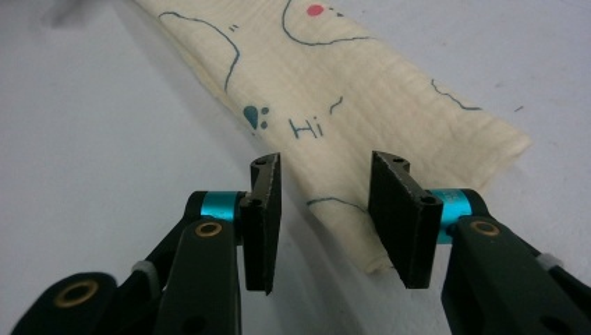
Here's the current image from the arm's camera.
Tell me the distance from the camera to the surface at (431, 27).
Answer: ~16.0 centimetres
Tell me the distance from the camera to the cloth at (390, 126).
Answer: ~11.2 centimetres
camera to the surface at (220, 159) distance pls
Answer: ~13.3 centimetres
Is it the surface at (407, 298) or the surface at (42, 150) that's farther from the camera?
Answer: the surface at (42, 150)
